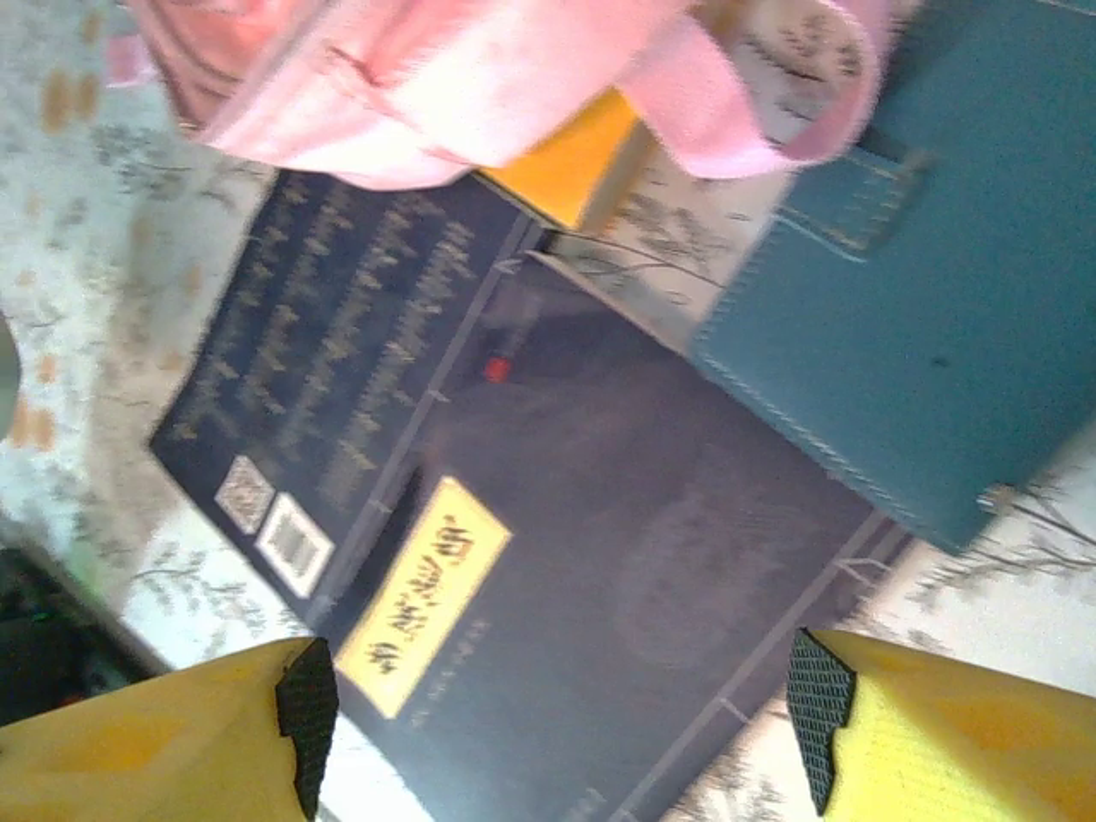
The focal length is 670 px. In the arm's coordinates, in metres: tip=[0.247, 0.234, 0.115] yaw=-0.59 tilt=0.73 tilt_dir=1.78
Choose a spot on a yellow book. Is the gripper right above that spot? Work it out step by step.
Yellow book: at (574, 163)
Where the gripper would land: (754, 559)
Offset right in the image ≈ -0.043 m
Offset up in the image ≈ 0.109 m
Image right, in the arm's axes = (cos(yaw), sin(yaw)) = (cos(-0.59), sin(-0.59)) = (0.831, -0.556)
Image up, in the arm's axes = (-sin(yaw), cos(yaw)) = (0.556, 0.831)
Move = offset right * image right + offset up * image up = -0.043 * (0.831, -0.556) + 0.109 * (0.556, 0.831) = (0.025, 0.114) m
Target = tip + move = (0.247, 0.234) + (0.025, 0.114) = (0.272, 0.348) m
Length of the move = sqrt(0.025^2 + 0.114^2) = 0.117 m
Lined up (within 0.02 m)? 0.117 >= 0.02, so no
